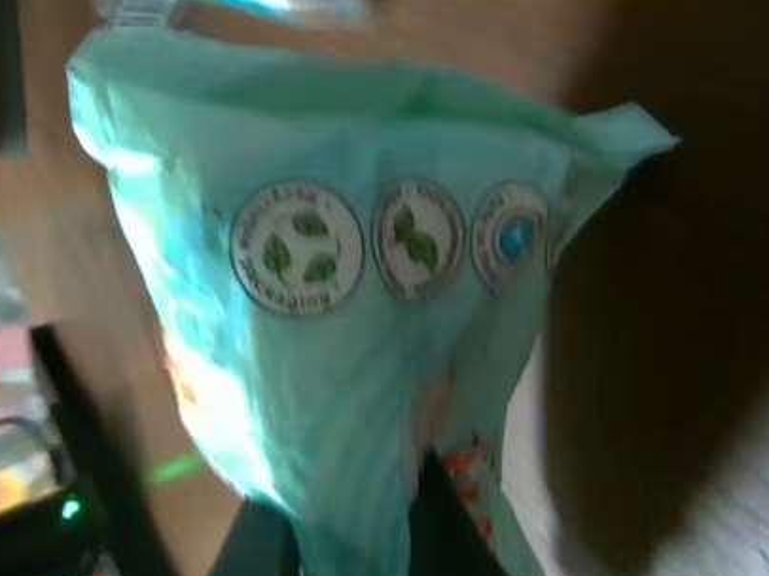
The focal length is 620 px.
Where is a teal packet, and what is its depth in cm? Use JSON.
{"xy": [355, 199], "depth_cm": 6.9}
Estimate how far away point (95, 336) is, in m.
0.413
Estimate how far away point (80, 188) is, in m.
0.368
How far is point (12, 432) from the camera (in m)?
1.023
